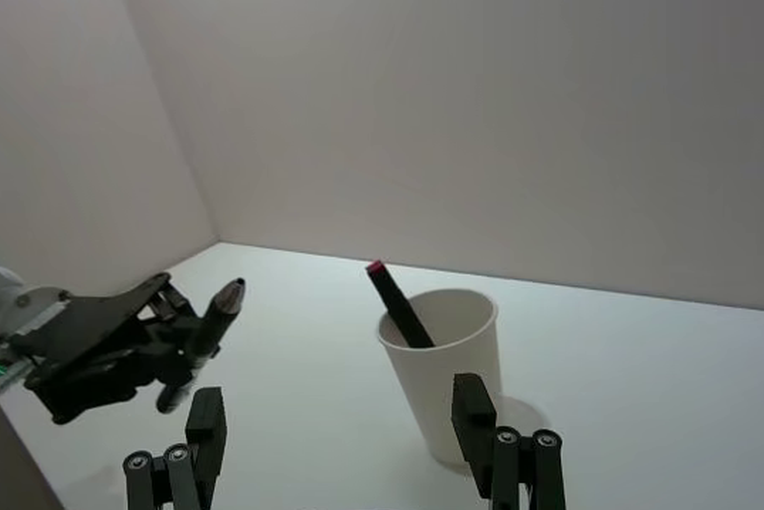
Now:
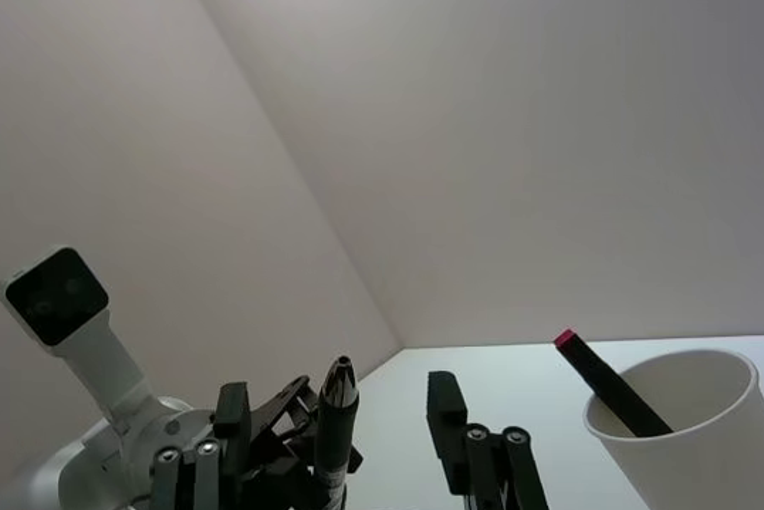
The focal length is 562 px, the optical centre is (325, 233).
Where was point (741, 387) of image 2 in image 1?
[486, 319]
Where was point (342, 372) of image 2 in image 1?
[237, 290]
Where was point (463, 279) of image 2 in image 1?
[290, 190]
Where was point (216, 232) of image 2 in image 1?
[44, 92]
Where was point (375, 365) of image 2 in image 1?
[193, 252]
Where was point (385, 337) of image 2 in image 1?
[204, 229]
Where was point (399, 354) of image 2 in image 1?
[217, 246]
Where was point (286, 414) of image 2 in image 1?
[149, 304]
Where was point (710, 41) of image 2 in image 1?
[534, 46]
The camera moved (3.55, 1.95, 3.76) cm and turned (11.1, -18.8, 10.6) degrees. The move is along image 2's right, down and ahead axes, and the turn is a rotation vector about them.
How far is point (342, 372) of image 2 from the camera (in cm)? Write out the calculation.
In image 1: (237, 290)
Lens distortion: small
Corrected for the turn = (237, 290) rotated by (-11.1, 18.8, -10.6) degrees = (446, 403)
Shift in x = 446 - 342 = 104 px
Pixels from centre = 446 - 325 = 121 px
Depth = (focal length * move right - pixels from centre * move ahead) / shift = (562 * 3.55 - 121 * 3.76) / 104 = (1995.1 - 454.96) / 104 = 1540.14 / 104 = 14.8 cm
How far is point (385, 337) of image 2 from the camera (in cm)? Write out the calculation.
In image 1: (204, 229)
Lens distortion: small
Corrected for the turn = (204, 229) rotated by (-11.1, 18.8, -10.6) degrees = (401, 344)
Shift in x = 401 - 385 = 16 px
Pixels from centre = 401 - 325 = 76 px
Depth = (focal length * move right - pixels from centre * move ahead) / shift = (562 * 3.55 - 76 * 3.76) / 16 = (1995.1 - 285.76) / 16 = 1709.34 / 16 = 106.8 cm
